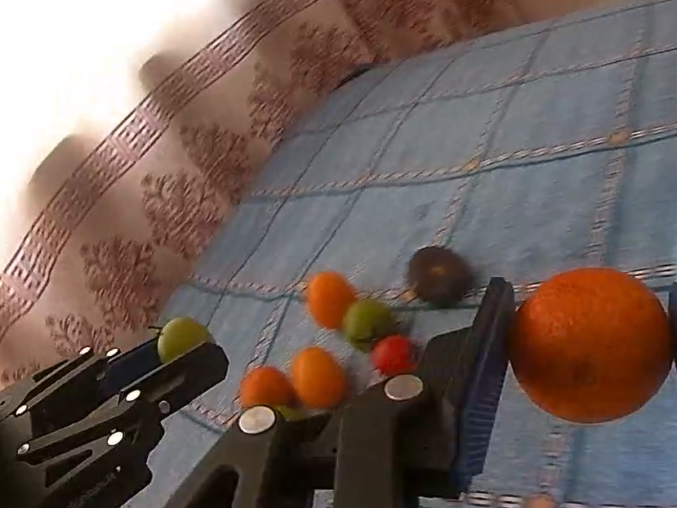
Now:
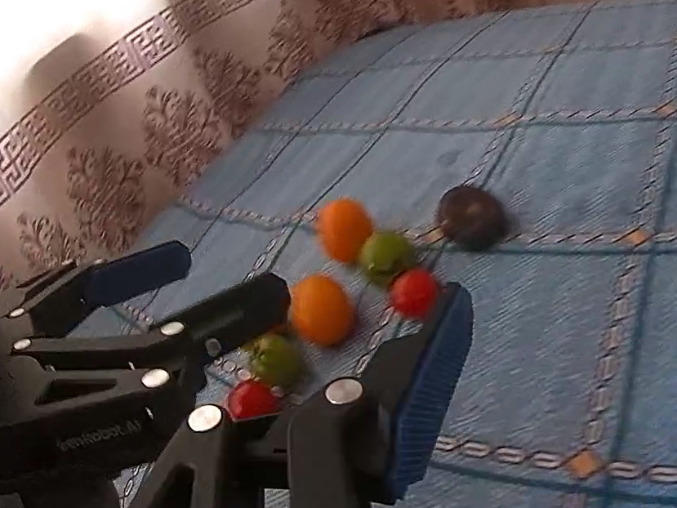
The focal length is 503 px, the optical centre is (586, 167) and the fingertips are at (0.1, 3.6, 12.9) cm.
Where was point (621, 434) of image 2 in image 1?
[573, 477]
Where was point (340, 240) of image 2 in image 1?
[325, 311]
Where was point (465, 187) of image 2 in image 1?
[430, 247]
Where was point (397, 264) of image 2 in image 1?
[374, 331]
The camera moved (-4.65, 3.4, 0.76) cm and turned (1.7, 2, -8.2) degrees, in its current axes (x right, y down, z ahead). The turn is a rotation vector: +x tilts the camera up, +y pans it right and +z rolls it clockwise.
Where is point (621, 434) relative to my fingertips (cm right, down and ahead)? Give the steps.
In image 1: (573, 477)
Lens distortion: too large to triangulate
Estimated depth ≈ 18.0 cm
Right of the camera ≈ 1.4 cm
Down from the camera ≈ 10.6 cm
From the fingertips = (right, down, depth) - fingertips = (1.4, 10.6, 18.0) - (0.1, 3.6, 12.9) = (1.3, 7.0, 5.1) cm
Would the fingertips close on that exact spot? no
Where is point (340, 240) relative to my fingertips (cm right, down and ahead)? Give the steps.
In image 1: (325, 311)
Lens distortion: too large to triangulate
Estimated depth ≈ 28.0 cm
Right of the camera ≈ -15.1 cm
Down from the camera ≈ 4.5 cm
From the fingertips = (right, down, depth) - fingertips = (-15.1, 4.5, 28.0) - (0.1, 3.6, 12.9) = (-15.2, 0.9, 15.1) cm
Would the fingertips close on that exact spot? no
